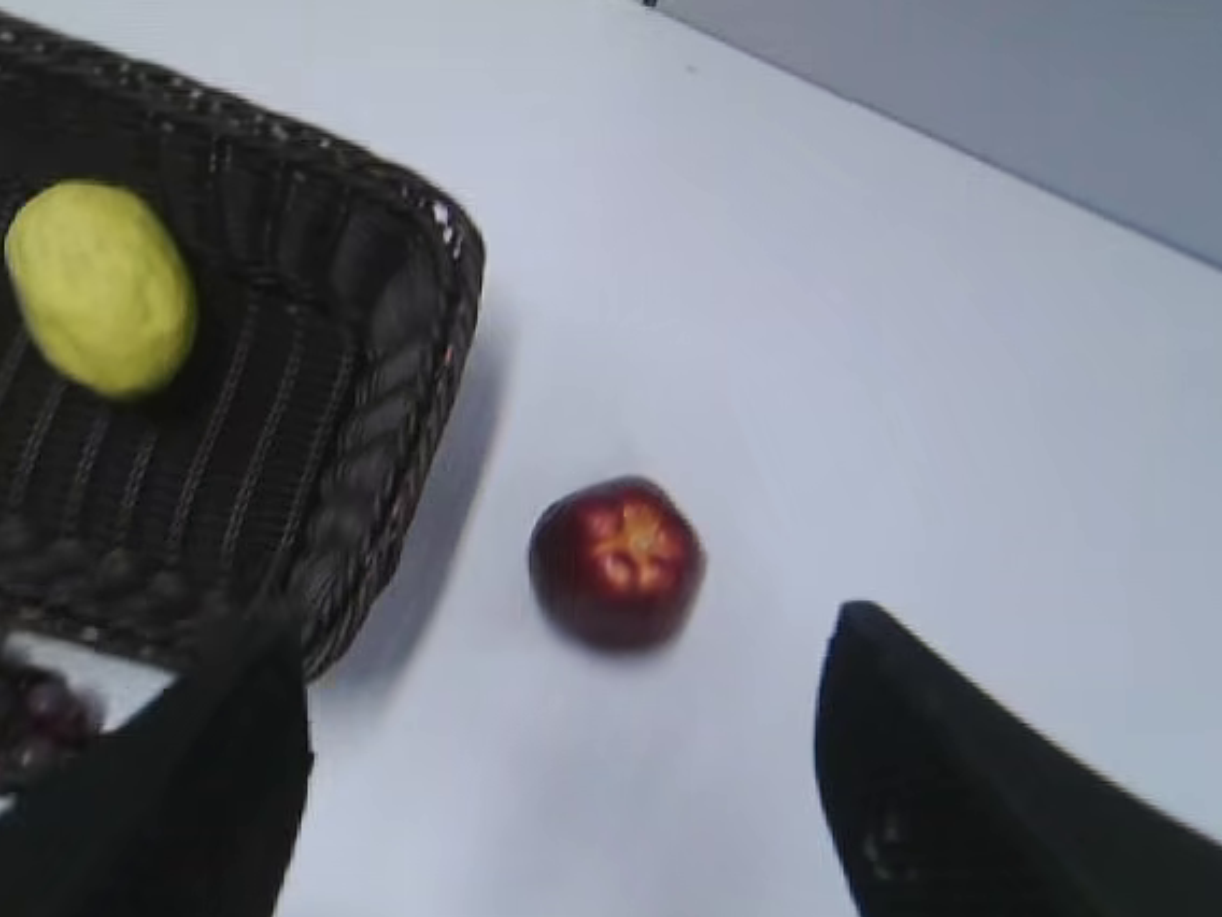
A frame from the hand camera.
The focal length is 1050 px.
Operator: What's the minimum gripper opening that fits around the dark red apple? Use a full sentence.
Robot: The width of the dark red apple is 2.5 inches.
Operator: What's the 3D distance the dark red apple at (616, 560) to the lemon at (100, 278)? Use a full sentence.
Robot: In the real scene, the dark red apple at (616, 560) and the lemon at (100, 278) are separated by 8.1 inches, point to point.
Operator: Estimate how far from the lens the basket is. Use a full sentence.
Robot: The camera's distance to the basket comes out to 15.9 inches.
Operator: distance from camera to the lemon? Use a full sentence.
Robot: The range from the camera to the lemon is 14.6 inches.
